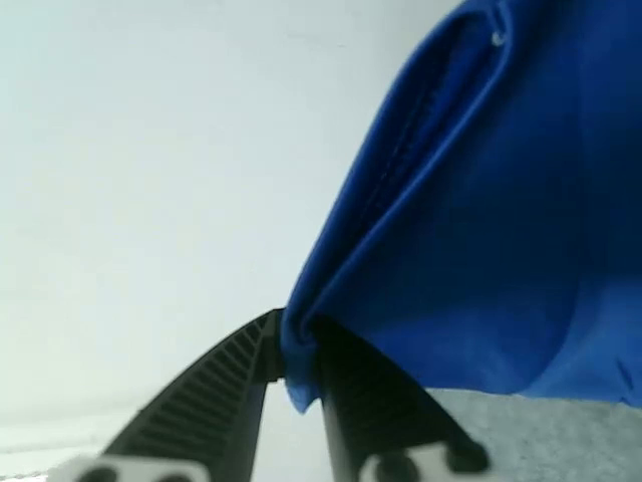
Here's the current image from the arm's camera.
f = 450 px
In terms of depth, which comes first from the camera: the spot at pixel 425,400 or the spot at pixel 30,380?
spot at pixel 425,400

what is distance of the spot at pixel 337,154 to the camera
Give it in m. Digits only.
0.381

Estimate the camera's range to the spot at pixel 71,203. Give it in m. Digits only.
0.353

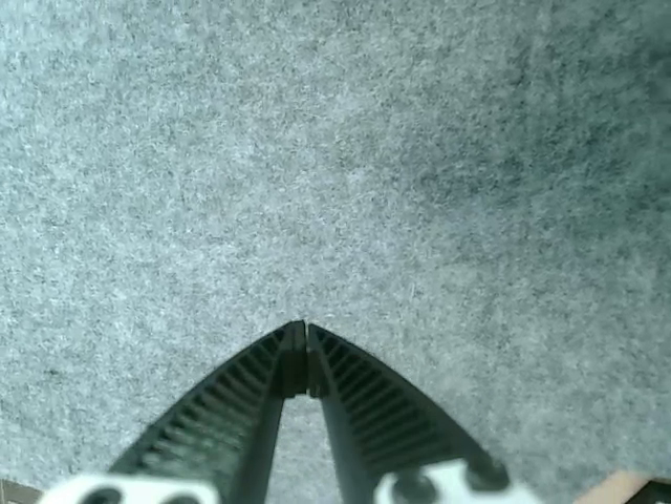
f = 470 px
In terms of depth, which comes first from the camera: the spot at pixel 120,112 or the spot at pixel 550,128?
spot at pixel 550,128

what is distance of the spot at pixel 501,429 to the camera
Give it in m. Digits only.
0.194

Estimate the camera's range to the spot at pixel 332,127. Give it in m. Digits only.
0.191

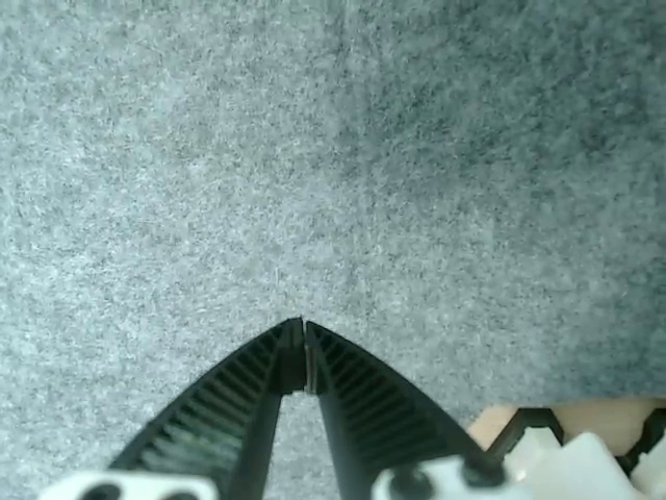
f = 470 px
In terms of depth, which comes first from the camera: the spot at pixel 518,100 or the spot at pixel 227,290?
spot at pixel 518,100

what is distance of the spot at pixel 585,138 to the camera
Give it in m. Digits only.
0.165

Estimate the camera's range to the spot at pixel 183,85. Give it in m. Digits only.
0.173

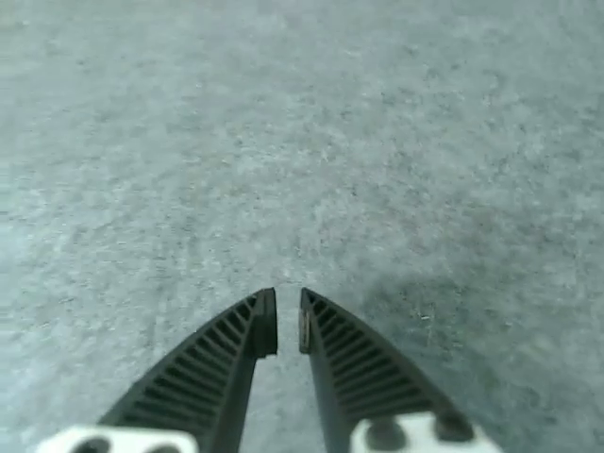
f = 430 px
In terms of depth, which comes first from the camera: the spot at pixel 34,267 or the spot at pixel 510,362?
spot at pixel 510,362

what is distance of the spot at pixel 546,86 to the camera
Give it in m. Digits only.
0.263

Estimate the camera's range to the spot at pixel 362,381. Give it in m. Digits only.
0.090

